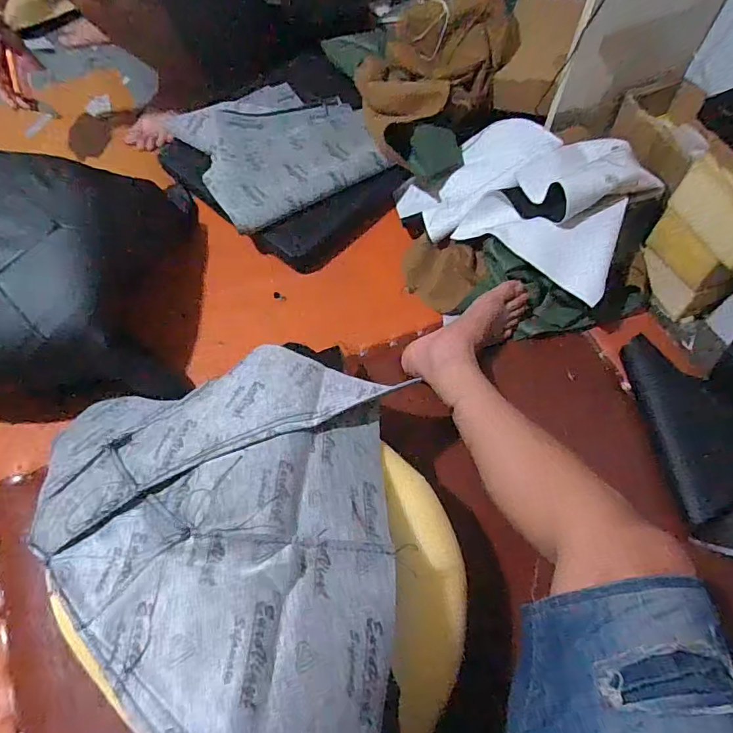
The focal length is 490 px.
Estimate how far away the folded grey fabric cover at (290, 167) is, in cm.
98.9
